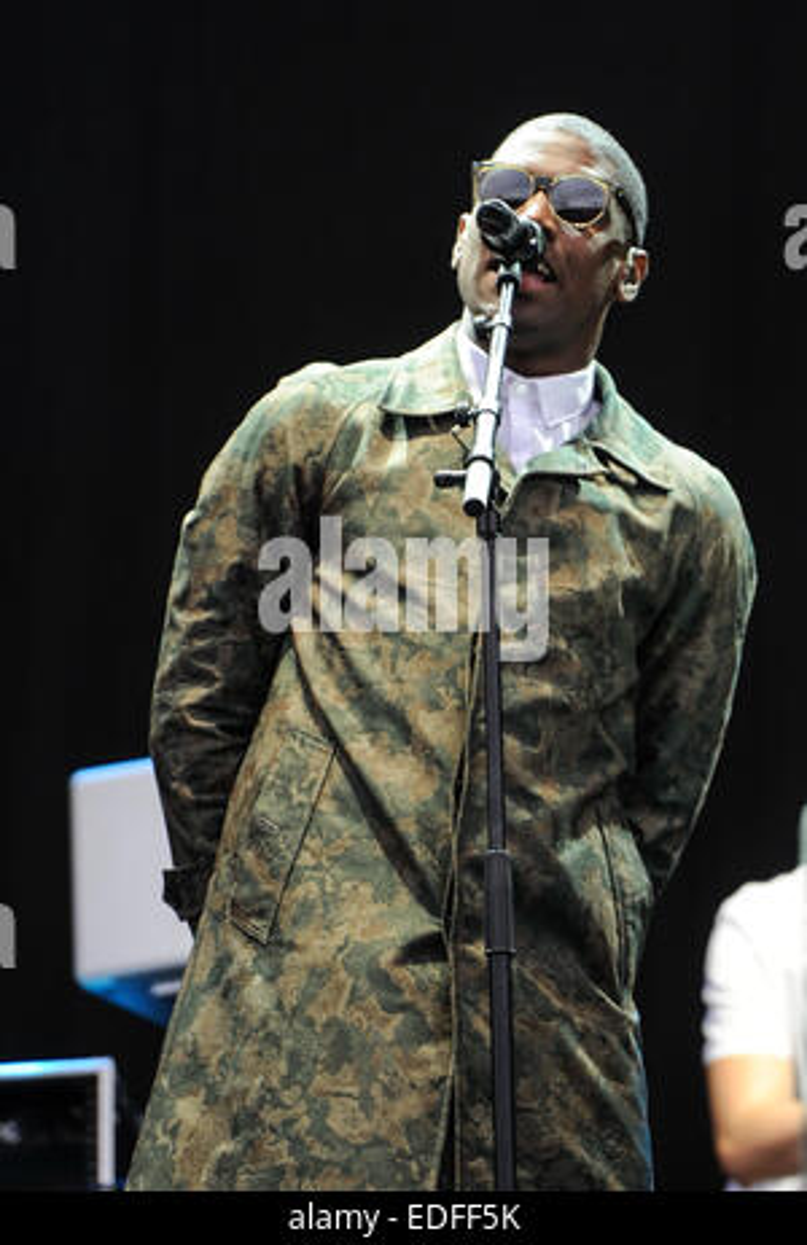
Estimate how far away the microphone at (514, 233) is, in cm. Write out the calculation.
Edges: (476, 215), (542, 258)
Actual span across the view ≈ 9.0 cm
Apparent span = √((542 − 476)² + (258 − 215)²) = 79 px
Focal length ≈ 4780 px
Depth = focal length × actual span ÷ apparent span = 4780 × 9.0 ÷ 79 = 544.6 cm
